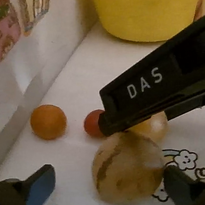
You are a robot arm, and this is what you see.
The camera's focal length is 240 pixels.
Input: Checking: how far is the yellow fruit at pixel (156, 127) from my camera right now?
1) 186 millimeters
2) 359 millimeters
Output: 1
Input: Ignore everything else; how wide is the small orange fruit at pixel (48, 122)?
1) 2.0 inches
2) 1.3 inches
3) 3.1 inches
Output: 2
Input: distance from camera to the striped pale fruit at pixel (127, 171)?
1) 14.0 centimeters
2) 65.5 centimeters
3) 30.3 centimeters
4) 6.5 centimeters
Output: 1
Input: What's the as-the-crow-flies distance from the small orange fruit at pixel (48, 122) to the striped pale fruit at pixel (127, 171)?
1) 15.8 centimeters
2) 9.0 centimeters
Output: 2
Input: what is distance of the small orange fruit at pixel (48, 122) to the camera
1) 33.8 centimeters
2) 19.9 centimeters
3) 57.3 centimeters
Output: 2
